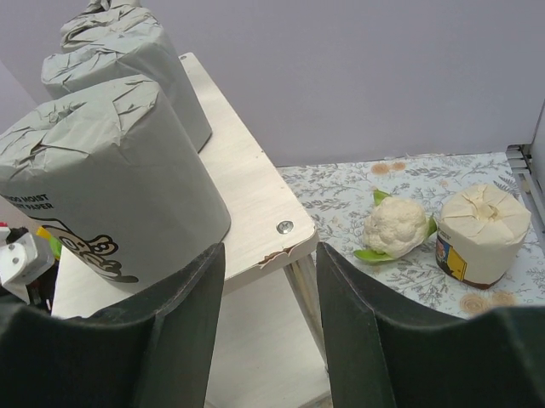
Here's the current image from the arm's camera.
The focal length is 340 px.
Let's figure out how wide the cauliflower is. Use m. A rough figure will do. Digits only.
0.10
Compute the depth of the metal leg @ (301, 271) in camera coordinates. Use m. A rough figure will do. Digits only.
0.25
